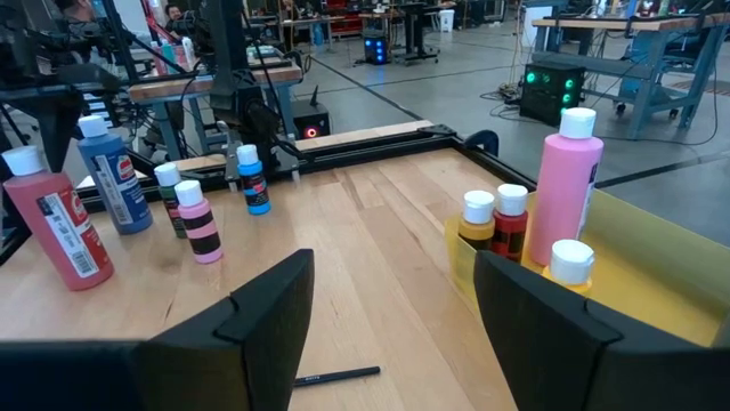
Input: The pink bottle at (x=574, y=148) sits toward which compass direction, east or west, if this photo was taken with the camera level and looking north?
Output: east
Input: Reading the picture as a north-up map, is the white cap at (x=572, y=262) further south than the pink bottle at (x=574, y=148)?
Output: yes
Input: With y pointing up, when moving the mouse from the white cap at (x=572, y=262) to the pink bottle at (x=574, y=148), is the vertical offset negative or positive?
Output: positive
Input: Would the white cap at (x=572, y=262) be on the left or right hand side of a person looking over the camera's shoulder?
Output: right
